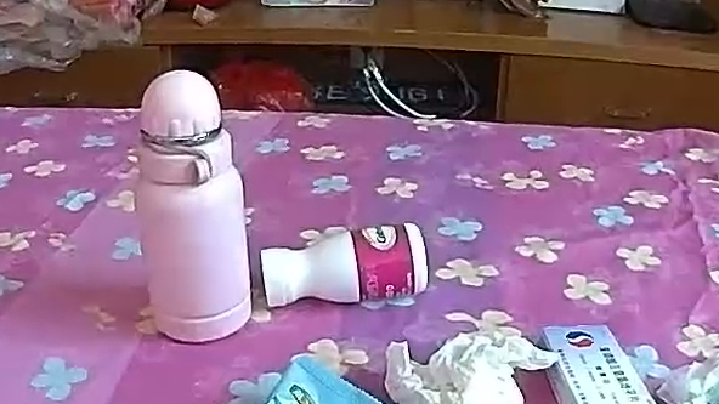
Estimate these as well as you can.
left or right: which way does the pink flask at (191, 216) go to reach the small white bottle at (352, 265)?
Right.
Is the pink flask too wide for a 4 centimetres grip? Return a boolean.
True
